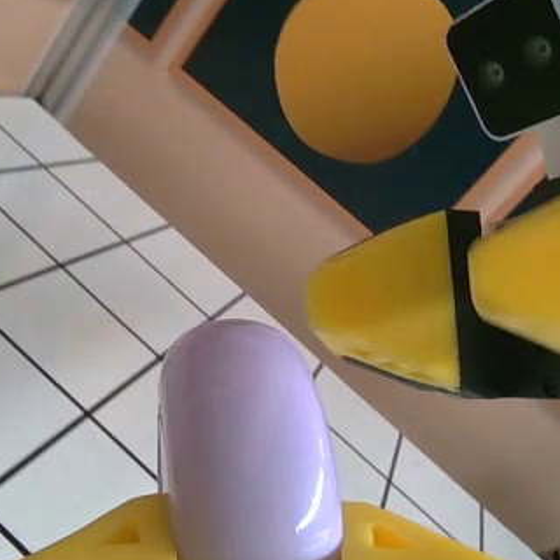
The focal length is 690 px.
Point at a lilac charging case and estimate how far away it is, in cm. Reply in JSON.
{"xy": [244, 496], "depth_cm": 7.5}
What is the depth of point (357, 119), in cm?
68.0
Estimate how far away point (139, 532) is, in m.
0.080
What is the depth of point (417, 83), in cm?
65.5
